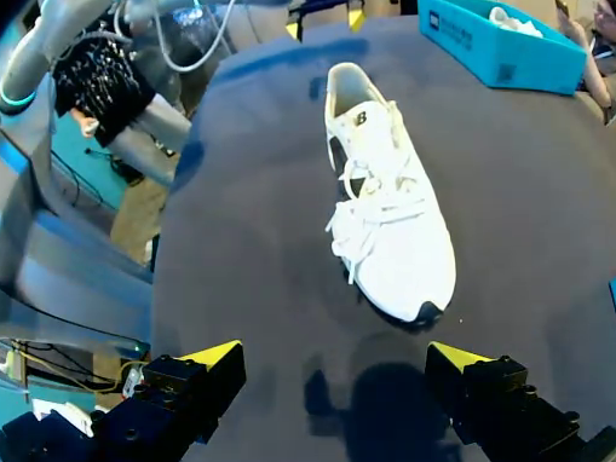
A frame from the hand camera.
Question: is the surface at (392, 132) more distant from the lens than the surface at (177, 134)
Return JSON.
Answer: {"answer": false}

Question: How far into the scene is the surface at (282, 427), counting from the camera? [metres] Return JSON.
Answer: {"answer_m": 0.204}

Question: What distance separates the surface at (200, 313) from the camera? [metres] Return JSON.
Answer: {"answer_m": 0.294}

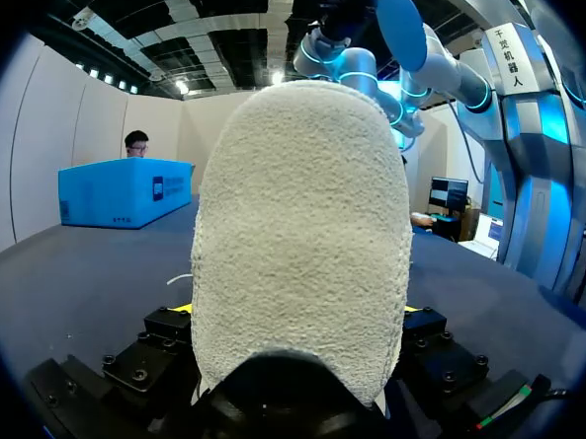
Question: is the surface at (172, 109) more distant from the lens than the surface at (134, 117)
Return JSON.
Answer: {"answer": true}

Question: How far into the scene is the surface at (146, 254), counting from the camera? [metres] Return JSON.
Answer: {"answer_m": 0.231}

Question: What distance separates the surface at (165, 214) from the camera? [metres] Return JSON.
Answer: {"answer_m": 0.462}

